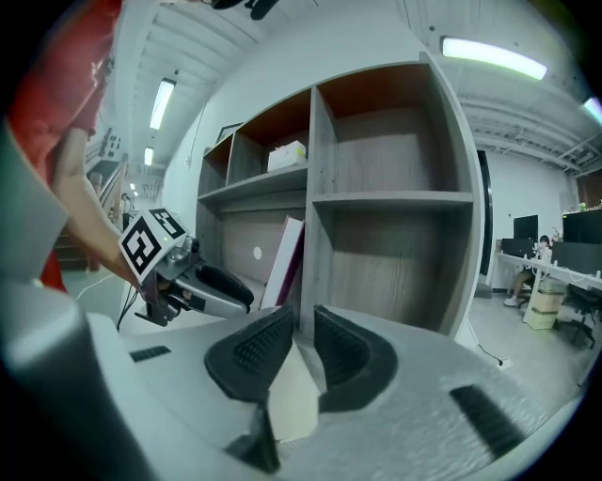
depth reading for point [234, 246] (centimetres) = 61.5
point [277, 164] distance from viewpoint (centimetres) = 28.6
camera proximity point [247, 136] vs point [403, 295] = point [403, 295]
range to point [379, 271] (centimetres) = 30.2
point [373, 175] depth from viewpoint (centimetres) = 30.1
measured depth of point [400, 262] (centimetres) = 27.6
